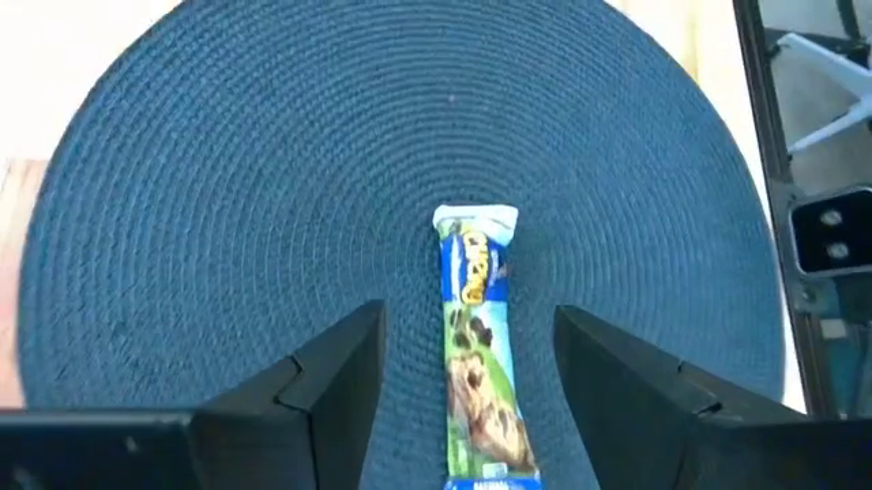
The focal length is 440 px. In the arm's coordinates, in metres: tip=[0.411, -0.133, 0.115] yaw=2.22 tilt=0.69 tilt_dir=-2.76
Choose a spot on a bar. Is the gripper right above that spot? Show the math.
Bar: at (480, 357)
Where the gripper would land: (414, 355)
Gap right in the image ≈ 0.027 m
Gap up in the image ≈ -0.001 m
Image right, in the arm's axes = (cos(yaw), sin(yaw)) = (cos(2.22), sin(2.22)) = (-0.605, 0.797)
Image up, in the arm's axes = (-sin(yaw), cos(yaw)) = (-0.797, -0.605)
Move = gap right · image right + gap up · image up = 0.027 · (-0.605, 0.797) + (-0.001) · (-0.797, -0.605) = (-0.016, 0.022) m
Target = tip + move = (0.411, -0.133) + (-0.016, 0.022) = (0.395, -0.111) m
Distance to move = √((-0.016)² + 0.022²) = 0.027 m
Lined up (within 0.02 m)? 0.027 ≥ 0.02, so no
